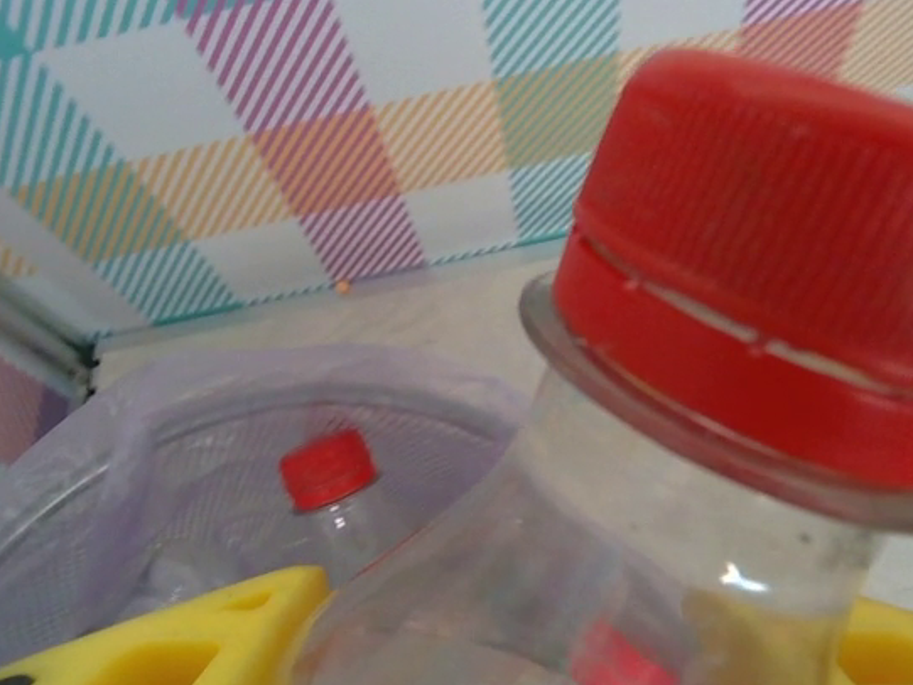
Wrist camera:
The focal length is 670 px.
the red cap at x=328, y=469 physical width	3 centimeters
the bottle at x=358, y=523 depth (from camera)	22 centimeters
